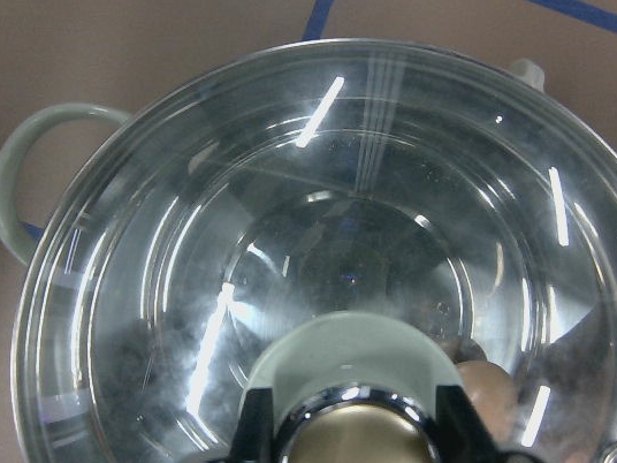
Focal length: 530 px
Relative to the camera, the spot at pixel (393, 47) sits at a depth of 8 inches.
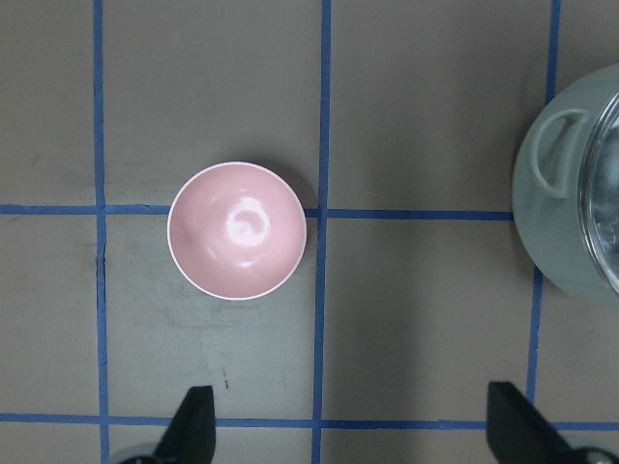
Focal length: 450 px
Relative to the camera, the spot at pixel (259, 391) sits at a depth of 20 inches.
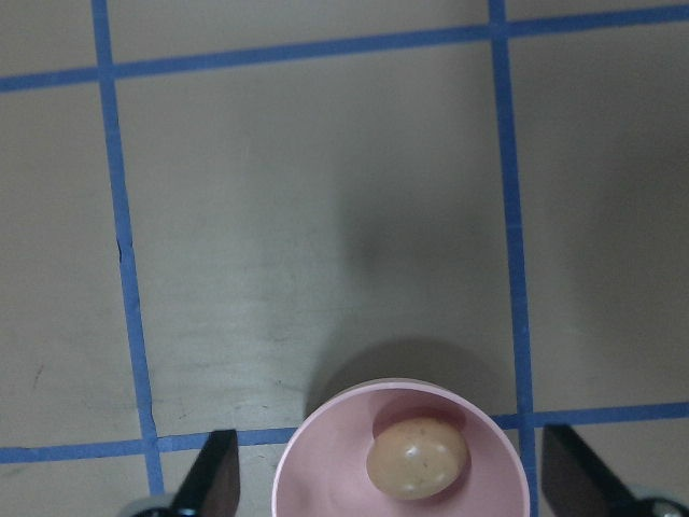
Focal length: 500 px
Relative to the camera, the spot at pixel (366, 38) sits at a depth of 12 inches.
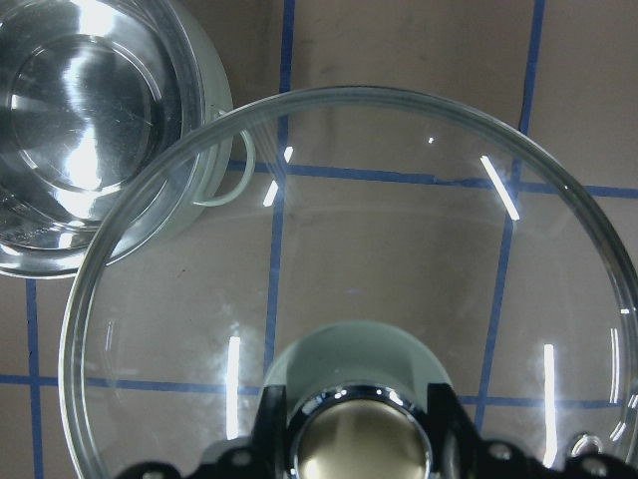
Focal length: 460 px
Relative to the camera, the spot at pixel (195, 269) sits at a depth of 18 inches.
